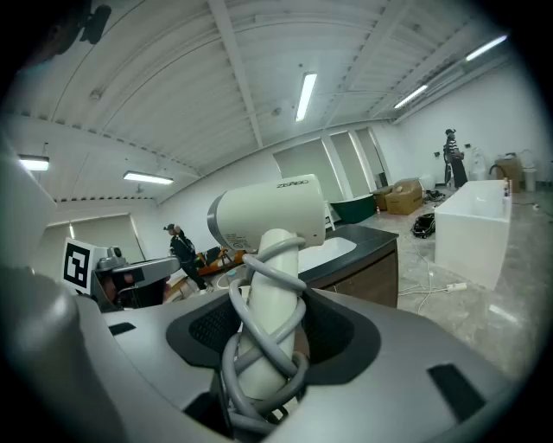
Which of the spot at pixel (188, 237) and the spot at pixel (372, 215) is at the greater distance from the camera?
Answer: Given the spot at pixel (188, 237) and the spot at pixel (372, 215), the farther one from the lens is the spot at pixel (188, 237).
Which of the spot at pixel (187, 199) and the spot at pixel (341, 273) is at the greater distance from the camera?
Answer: Given the spot at pixel (187, 199) and the spot at pixel (341, 273), the farther one from the lens is the spot at pixel (187, 199).
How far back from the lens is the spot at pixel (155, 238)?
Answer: The spot at pixel (155, 238) appears at a camera distance of 3.08 meters.
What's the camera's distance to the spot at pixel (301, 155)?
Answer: The spot at pixel (301, 155) sits 3.40 meters from the camera.
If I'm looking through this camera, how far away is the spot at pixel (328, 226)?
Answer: Seen from the camera, the spot at pixel (328, 226) lies at a depth of 3.12 meters.
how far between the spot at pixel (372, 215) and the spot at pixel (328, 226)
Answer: A straight line from the spot at pixel (372, 215) to the spot at pixel (328, 226) would be 1.28 meters long.
